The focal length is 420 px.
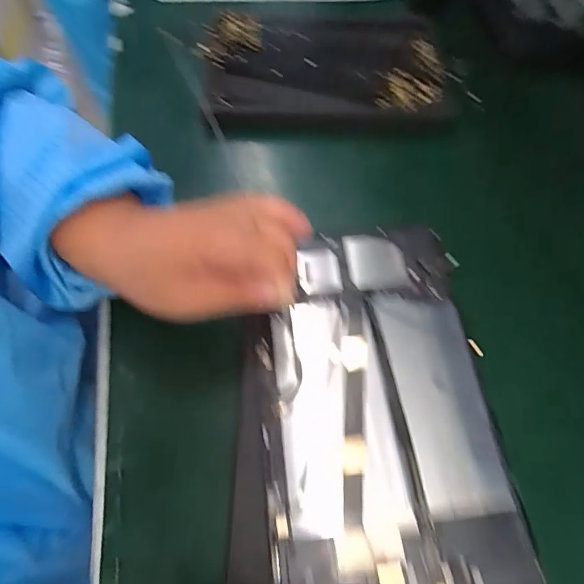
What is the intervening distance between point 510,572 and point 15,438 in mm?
279

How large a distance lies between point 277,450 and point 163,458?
0.277ft

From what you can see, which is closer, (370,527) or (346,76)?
(370,527)

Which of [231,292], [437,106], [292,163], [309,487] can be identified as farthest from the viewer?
[292,163]

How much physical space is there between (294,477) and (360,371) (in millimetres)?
78

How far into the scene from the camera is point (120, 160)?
0.25 m

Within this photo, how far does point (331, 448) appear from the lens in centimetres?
26.5

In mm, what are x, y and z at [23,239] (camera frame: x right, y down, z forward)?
(-151, -30, 238)

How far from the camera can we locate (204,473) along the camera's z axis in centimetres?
29.2

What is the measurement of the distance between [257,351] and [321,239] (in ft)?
0.33

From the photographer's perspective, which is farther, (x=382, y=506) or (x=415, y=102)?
(x=415, y=102)

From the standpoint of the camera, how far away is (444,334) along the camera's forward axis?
293 mm

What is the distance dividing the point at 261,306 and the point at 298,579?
150mm

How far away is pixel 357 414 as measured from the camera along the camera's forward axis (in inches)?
10.78

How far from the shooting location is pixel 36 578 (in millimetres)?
264

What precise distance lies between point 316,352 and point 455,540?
13.4 cm

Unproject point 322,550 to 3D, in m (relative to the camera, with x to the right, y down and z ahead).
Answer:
(0.018, 0.144, 0.242)

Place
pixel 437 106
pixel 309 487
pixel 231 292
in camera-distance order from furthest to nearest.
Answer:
1. pixel 437 106
2. pixel 309 487
3. pixel 231 292

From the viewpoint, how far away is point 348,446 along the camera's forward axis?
265 mm

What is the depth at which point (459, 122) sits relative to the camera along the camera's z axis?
0.39m

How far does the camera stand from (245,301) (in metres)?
0.23

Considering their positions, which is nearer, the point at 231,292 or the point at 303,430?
the point at 231,292

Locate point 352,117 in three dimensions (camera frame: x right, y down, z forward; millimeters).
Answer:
(59, -168, 386)
